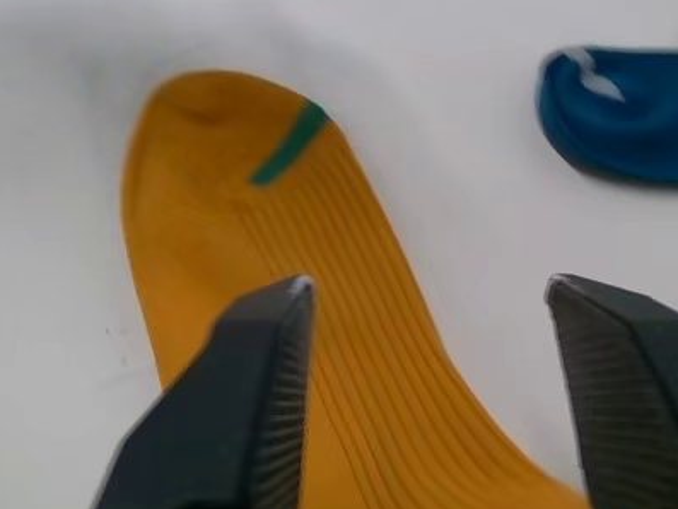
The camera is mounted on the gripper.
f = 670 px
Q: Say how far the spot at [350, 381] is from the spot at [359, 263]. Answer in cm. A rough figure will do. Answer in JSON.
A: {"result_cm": 4}
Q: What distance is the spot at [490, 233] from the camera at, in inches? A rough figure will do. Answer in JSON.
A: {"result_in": 8}
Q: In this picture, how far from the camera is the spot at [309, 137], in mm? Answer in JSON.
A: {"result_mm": 238}
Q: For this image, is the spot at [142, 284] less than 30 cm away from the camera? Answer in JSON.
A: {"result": true}
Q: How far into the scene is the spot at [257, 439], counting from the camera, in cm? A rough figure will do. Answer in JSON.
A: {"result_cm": 6}
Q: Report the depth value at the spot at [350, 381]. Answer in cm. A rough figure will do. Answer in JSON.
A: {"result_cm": 18}
